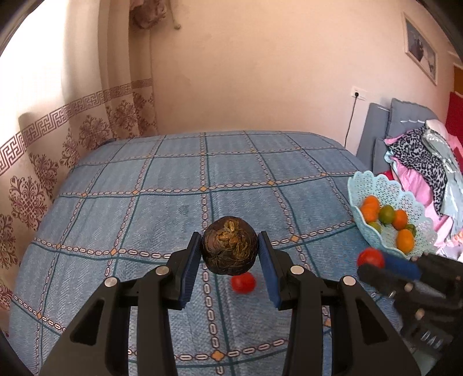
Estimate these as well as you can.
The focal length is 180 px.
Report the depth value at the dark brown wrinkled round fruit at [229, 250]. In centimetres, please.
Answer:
Approx. 10.4 cm.
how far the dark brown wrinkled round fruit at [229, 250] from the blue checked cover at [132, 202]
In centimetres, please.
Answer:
Approx. 23.5 cm.
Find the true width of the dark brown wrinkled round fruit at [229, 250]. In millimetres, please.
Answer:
Approx. 36 mm.
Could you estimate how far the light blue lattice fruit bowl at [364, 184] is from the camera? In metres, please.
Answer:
Approx. 0.270 m.
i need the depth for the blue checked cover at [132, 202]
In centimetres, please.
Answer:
Approx. 27.0 cm.
